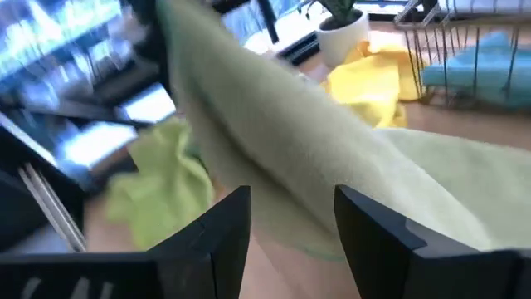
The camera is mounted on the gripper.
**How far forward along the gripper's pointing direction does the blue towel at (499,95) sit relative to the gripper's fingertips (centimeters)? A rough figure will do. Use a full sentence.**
Along the tool axis, the blue towel at (499,95) sits beyond the tool tip by 21 cm.

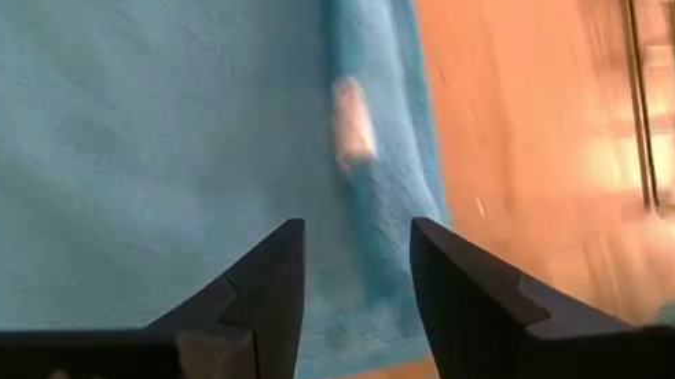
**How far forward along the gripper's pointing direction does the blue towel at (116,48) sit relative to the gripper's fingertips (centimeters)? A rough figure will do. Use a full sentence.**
Along the tool axis, the blue towel at (116,48) sits beyond the tool tip by 3 cm.

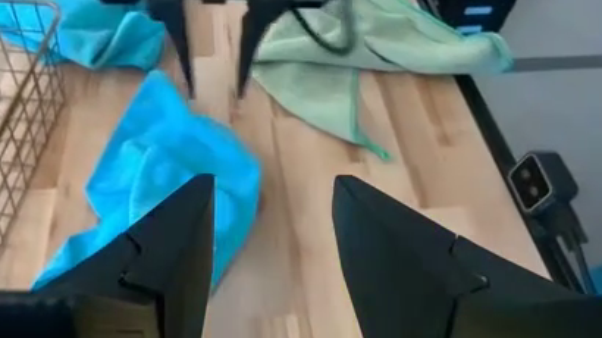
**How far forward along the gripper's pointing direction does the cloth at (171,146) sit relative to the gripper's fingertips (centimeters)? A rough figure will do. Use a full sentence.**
Along the tool axis, the cloth at (171,146) sits beyond the tool tip by 34 cm.

